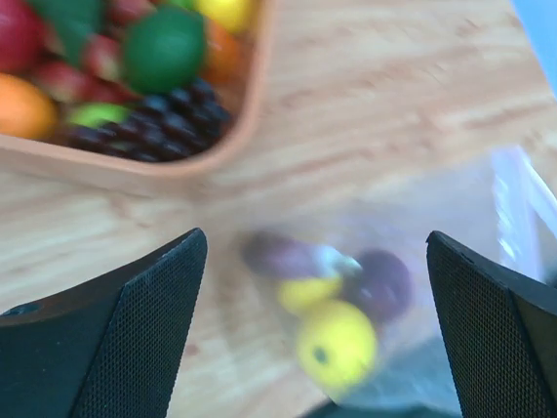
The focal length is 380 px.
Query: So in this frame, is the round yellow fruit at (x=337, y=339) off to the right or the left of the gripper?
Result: right
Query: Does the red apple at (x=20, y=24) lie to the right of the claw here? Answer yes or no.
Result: no
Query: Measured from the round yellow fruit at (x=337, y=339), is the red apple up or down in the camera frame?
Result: up
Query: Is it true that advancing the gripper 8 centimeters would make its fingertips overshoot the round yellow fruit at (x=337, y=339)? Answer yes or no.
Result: yes
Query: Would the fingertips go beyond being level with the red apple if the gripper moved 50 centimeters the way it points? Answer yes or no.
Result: yes
